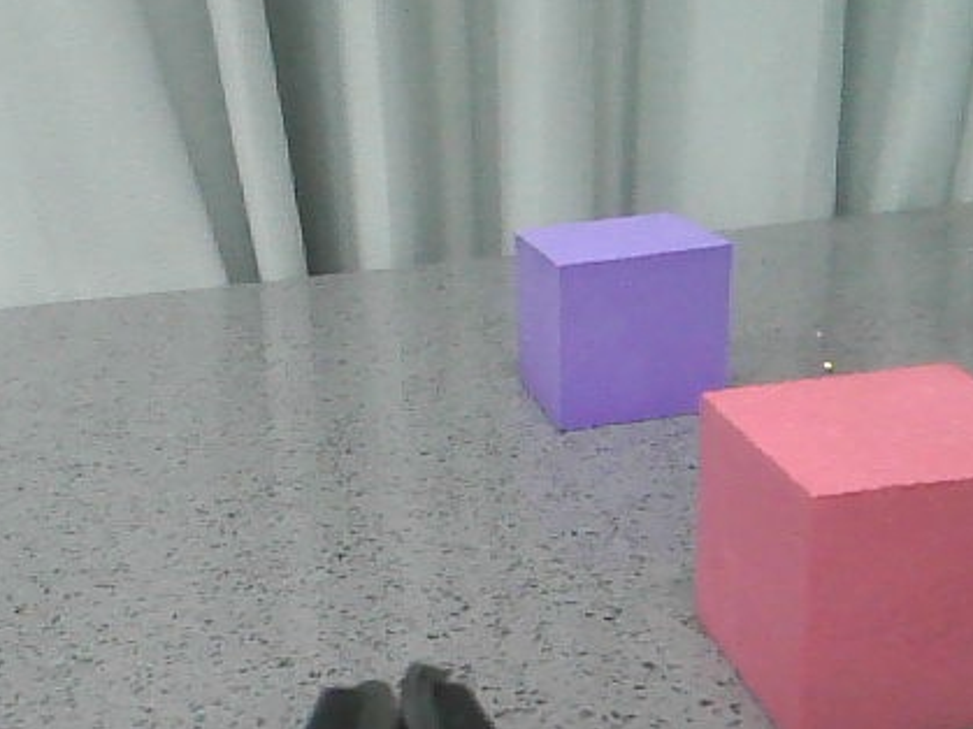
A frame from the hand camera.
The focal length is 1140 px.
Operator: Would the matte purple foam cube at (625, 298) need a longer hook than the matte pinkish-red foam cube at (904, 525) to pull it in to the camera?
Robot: yes
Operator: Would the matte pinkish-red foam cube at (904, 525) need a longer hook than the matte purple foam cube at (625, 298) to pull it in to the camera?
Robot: no
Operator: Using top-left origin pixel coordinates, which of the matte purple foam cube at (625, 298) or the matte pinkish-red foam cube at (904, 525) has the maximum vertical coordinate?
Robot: the matte pinkish-red foam cube
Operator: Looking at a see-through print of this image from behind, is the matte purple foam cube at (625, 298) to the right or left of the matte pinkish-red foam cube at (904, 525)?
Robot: right
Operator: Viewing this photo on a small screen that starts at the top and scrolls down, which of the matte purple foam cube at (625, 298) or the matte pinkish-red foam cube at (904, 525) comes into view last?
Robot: the matte pinkish-red foam cube
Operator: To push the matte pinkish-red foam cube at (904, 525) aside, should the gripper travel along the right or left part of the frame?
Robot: right
